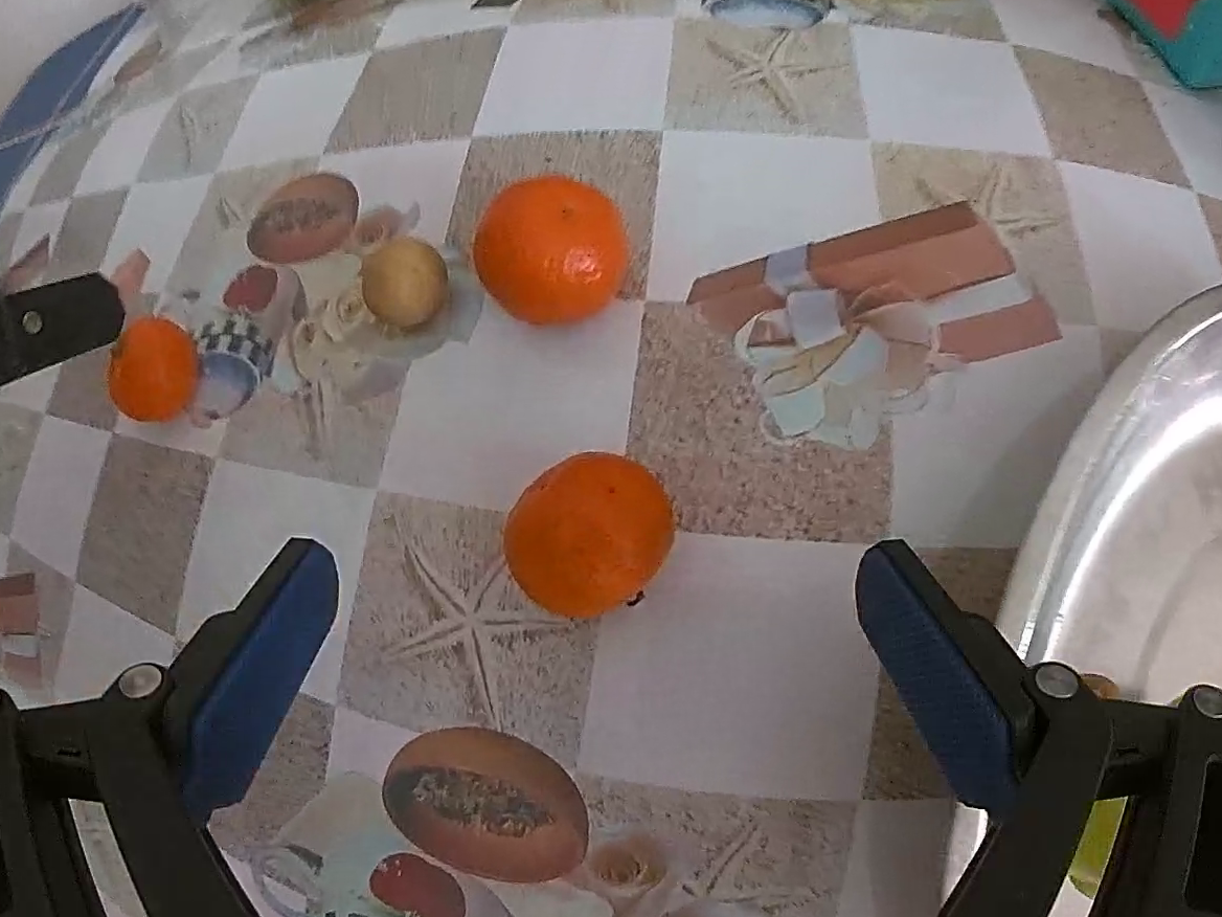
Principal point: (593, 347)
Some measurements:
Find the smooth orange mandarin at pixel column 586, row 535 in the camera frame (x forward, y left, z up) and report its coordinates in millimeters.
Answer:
(120, 1, -33)
